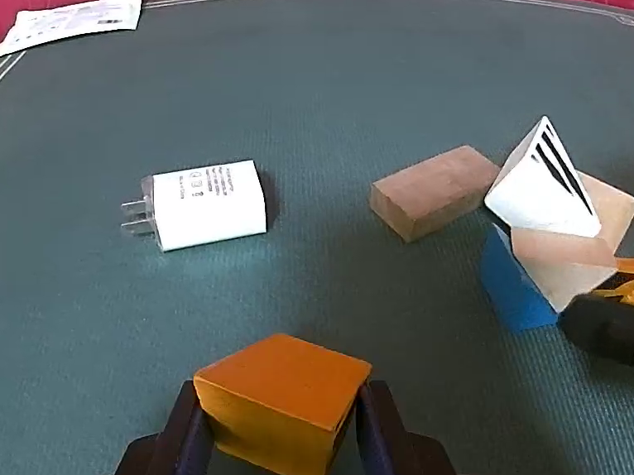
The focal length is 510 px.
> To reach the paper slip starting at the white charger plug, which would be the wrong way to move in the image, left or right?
Right
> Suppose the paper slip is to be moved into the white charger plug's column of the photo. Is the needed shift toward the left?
No
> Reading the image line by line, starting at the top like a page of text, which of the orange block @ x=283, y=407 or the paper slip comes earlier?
The paper slip
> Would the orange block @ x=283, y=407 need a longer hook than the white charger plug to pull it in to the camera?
No
